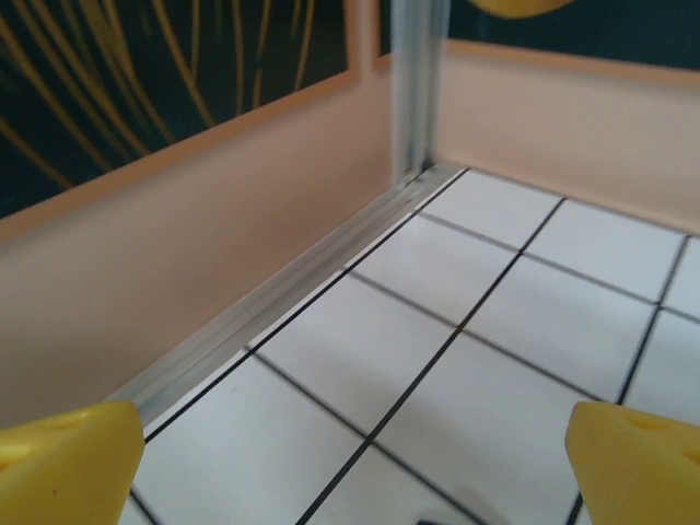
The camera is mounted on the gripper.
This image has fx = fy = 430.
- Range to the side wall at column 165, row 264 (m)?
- around 0.30 metres
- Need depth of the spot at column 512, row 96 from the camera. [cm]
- around 41 centimetres
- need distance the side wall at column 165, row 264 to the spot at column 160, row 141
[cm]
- around 8 centimetres
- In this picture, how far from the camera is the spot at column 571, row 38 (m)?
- around 0.36 metres
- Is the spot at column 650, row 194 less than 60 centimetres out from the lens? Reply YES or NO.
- YES
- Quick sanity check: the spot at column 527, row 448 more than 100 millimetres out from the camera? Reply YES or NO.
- YES
